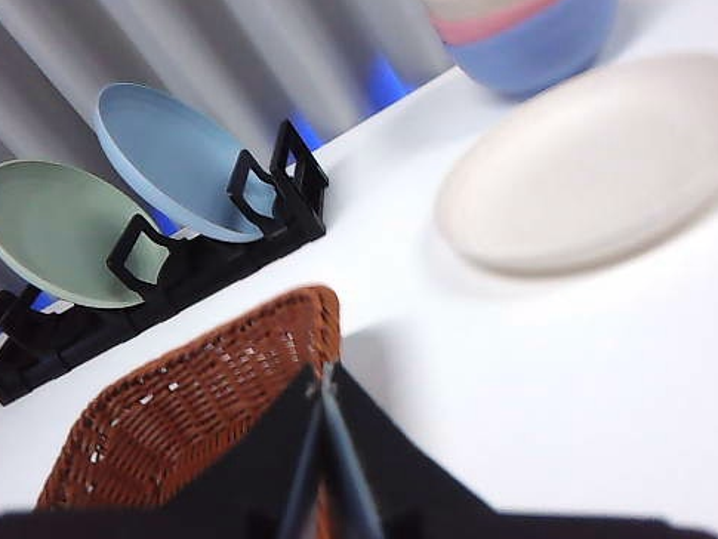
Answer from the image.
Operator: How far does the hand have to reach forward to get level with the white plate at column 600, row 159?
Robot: 32.7 cm.
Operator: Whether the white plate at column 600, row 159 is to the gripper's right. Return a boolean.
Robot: True
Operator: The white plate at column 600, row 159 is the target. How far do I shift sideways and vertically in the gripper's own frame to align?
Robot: Right by 18.2 cm, then down by 3.0 cm.
